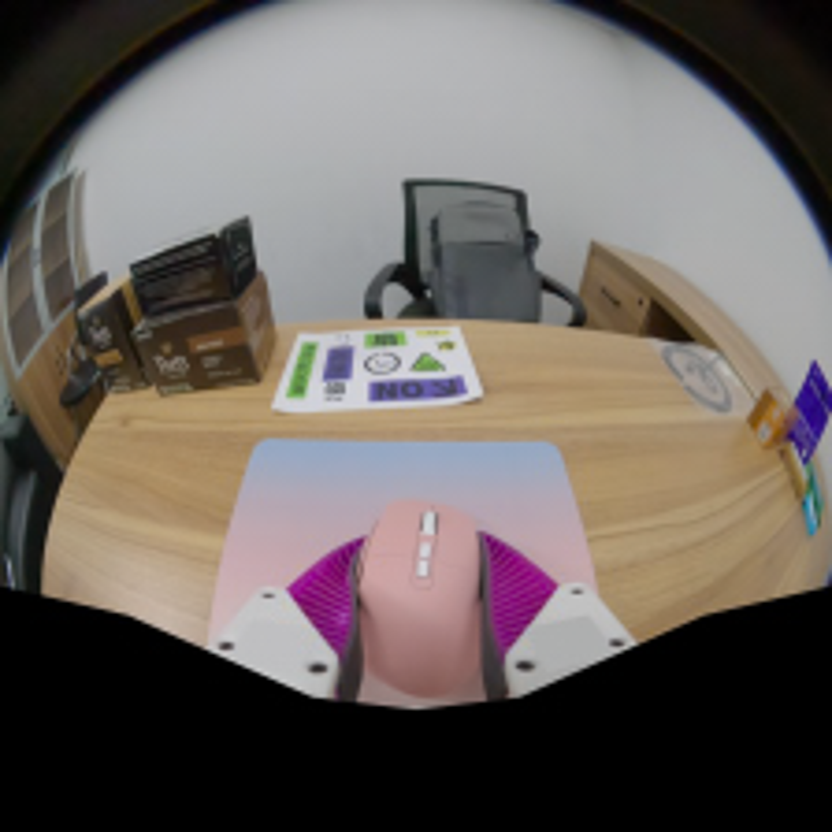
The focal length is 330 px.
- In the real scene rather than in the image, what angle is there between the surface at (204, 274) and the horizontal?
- about 90 degrees
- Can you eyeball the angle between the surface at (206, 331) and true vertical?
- about 2 degrees
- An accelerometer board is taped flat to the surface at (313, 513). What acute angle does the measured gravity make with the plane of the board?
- about 90 degrees
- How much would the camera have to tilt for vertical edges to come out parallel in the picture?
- about 46 degrees
